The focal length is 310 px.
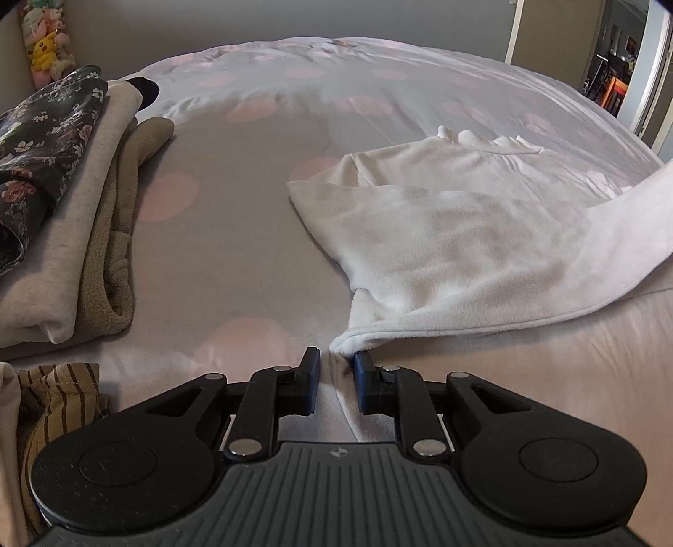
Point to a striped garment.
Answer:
(54, 403)

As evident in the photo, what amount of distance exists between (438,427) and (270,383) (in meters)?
0.053

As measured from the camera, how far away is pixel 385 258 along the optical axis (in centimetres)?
19.6

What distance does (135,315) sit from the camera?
0.179 meters

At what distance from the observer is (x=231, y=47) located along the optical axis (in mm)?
637

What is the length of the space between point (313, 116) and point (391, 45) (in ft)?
1.866

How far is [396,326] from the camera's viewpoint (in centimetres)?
15.1

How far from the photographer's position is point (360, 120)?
338 mm

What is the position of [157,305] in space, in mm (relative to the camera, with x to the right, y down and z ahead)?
(-121, 16, 185)

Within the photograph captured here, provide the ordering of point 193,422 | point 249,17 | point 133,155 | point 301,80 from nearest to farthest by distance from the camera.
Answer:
point 193,422
point 133,155
point 301,80
point 249,17

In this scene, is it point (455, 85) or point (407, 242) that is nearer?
point (407, 242)

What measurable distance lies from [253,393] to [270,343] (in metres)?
0.089

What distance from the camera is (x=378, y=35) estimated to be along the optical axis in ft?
3.992

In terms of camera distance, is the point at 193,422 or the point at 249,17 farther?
the point at 249,17

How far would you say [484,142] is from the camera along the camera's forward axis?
0.307 meters

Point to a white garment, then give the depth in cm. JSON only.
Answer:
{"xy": [454, 235], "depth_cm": 20.7}

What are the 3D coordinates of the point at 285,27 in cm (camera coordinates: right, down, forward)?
(-25.6, -123.5, 114.7)

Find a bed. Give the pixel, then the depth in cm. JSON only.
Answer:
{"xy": [252, 201], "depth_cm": 24.4}

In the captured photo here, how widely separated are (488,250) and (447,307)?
0.232 feet

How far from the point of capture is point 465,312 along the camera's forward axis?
0.165 metres
